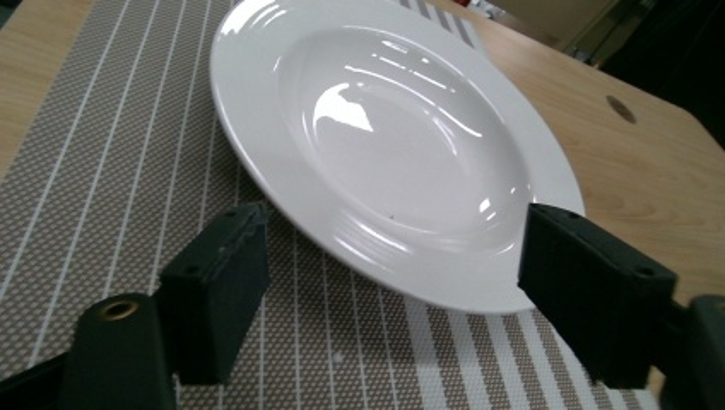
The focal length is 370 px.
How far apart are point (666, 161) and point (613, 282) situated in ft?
1.564

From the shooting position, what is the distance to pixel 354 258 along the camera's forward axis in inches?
4.88

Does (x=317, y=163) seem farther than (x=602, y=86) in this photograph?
No

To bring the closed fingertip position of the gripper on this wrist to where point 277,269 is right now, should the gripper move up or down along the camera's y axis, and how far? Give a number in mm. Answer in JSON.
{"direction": "down", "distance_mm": 18}

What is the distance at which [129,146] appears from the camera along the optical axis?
150 mm

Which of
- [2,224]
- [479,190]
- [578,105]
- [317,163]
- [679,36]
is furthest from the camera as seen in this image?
[679,36]

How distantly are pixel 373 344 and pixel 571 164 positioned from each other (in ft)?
0.847

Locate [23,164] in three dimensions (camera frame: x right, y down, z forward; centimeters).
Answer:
(-11.9, -1.4, 12.9)

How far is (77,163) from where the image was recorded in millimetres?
138

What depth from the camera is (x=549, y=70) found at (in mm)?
424

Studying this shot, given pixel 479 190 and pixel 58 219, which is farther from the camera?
pixel 479 190

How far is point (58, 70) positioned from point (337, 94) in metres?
0.128

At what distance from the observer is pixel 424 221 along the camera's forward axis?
0.198 meters

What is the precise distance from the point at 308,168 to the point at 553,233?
0.299ft

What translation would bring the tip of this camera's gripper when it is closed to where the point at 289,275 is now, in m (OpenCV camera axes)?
(-0.039, 0.021, 0.037)

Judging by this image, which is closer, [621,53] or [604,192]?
[604,192]

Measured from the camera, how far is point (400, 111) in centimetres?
23.9

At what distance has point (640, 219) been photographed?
0.318 metres

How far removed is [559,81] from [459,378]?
1.267ft

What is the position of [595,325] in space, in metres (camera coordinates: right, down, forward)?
(0.047, 0.024, 0.074)

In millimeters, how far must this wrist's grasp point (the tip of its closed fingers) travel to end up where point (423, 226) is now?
84

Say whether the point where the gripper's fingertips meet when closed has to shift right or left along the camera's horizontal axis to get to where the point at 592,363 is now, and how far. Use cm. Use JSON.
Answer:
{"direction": "right", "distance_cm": 3.7}

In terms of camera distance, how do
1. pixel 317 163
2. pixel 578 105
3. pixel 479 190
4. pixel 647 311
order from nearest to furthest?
pixel 647 311 < pixel 317 163 < pixel 479 190 < pixel 578 105

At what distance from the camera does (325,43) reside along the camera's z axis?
0.209 meters

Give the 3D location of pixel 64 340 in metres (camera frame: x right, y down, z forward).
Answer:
(-0.088, 0.040, 0.109)

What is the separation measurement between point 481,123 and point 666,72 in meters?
1.503

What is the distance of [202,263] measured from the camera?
66mm
